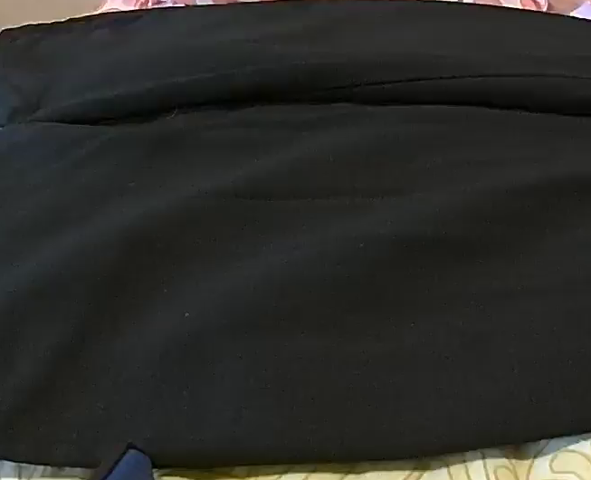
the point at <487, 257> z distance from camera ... 6 inches
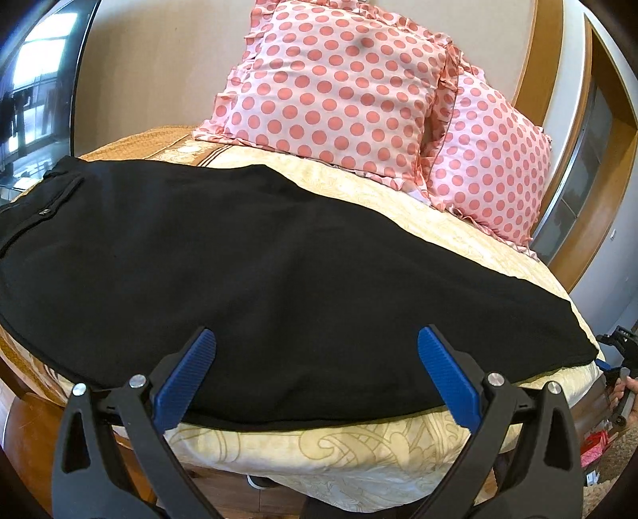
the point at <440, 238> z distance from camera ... 14 inches
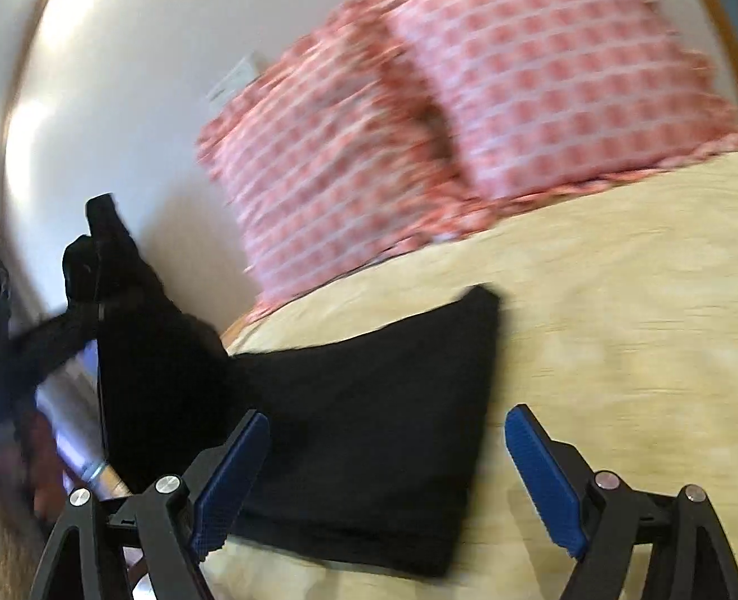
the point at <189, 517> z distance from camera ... 2 inches
